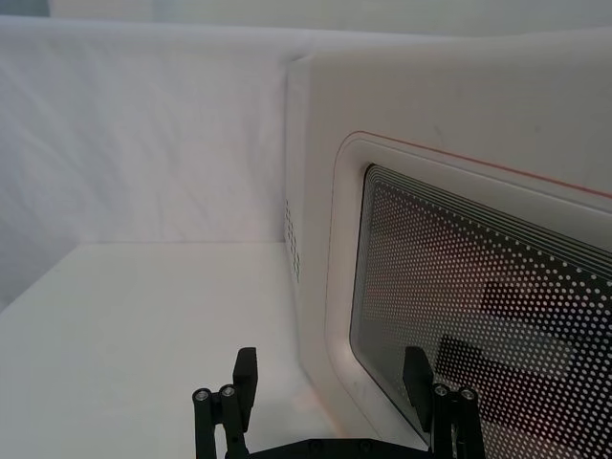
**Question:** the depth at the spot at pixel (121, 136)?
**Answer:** 49.5 cm

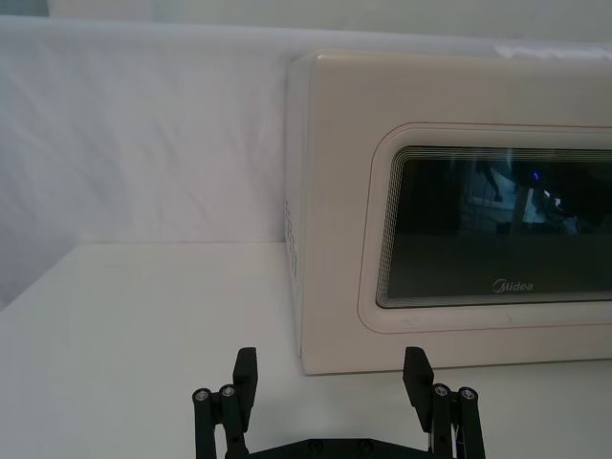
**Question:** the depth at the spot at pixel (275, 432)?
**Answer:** 27.4 cm

